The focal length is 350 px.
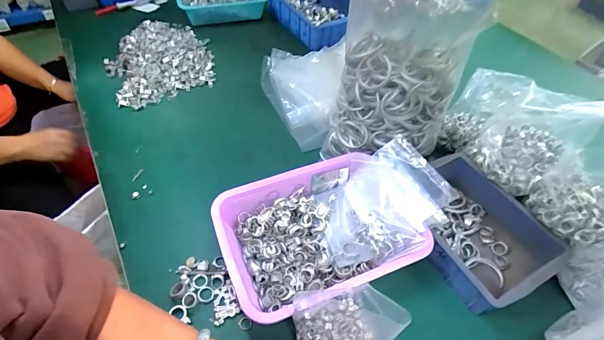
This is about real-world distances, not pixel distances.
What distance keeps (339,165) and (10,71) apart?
905mm

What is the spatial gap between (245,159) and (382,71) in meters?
0.31

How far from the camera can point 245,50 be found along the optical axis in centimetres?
102.0

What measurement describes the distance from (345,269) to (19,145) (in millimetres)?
785

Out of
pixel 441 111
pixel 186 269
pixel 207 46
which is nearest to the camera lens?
pixel 186 269

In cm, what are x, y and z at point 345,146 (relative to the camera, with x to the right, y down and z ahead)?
(8.8, -4.7, 70.0)

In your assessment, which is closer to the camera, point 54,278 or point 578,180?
point 54,278

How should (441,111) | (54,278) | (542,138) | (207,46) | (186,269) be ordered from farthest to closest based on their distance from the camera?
(207,46)
(542,138)
(441,111)
(186,269)
(54,278)

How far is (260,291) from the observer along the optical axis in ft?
1.74

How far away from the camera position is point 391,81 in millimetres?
573

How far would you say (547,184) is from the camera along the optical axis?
57.6cm

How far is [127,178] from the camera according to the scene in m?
0.67

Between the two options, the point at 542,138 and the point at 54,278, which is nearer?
the point at 54,278

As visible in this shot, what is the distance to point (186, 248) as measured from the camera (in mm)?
581

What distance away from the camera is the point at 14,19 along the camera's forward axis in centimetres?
199.7

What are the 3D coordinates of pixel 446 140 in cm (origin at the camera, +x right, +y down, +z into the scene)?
(30.5, -6.2, 73.9)

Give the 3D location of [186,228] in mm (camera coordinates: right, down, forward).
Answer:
(-202, 102, 612)

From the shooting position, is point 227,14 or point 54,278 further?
point 227,14

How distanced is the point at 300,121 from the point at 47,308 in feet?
1.84

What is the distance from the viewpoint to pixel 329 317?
17.90 inches

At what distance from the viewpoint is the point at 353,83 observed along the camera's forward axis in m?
0.64

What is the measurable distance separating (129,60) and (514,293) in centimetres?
91.9

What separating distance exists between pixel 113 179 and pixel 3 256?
1.518 feet
